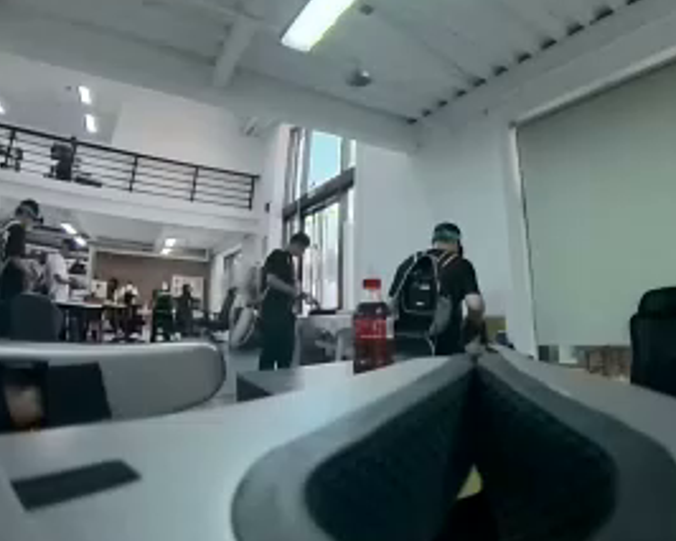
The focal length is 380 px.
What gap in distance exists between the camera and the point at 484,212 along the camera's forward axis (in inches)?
113.90

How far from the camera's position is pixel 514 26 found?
1969mm

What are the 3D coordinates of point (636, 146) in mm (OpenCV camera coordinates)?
(1858, -720, 1833)

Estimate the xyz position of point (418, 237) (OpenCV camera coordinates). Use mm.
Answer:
(745, -300, 3629)

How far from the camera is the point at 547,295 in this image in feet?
8.366

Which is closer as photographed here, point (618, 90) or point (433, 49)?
point (618, 90)

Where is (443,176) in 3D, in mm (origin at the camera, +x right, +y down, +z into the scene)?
(925, -832, 3306)

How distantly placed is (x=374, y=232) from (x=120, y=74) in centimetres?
279.8

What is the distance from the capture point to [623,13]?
156.0 cm

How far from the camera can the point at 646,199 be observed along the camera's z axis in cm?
181.9

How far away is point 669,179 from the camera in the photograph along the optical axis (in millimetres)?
1665

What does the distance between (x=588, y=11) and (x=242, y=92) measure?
259.8 centimetres

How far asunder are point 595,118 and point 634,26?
70.7 centimetres

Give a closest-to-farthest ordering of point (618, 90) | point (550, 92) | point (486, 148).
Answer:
point (618, 90)
point (550, 92)
point (486, 148)

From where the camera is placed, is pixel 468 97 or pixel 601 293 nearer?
pixel 601 293

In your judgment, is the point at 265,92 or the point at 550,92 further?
the point at 265,92

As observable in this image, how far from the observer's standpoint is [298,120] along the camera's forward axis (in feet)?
10.236

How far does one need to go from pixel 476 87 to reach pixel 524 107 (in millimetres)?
498

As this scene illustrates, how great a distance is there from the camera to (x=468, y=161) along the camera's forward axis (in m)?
3.022

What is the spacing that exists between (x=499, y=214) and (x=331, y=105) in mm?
1720

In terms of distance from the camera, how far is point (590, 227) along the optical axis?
2194mm

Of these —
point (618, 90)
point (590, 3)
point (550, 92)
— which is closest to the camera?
point (590, 3)

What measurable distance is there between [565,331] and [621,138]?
142.9 centimetres
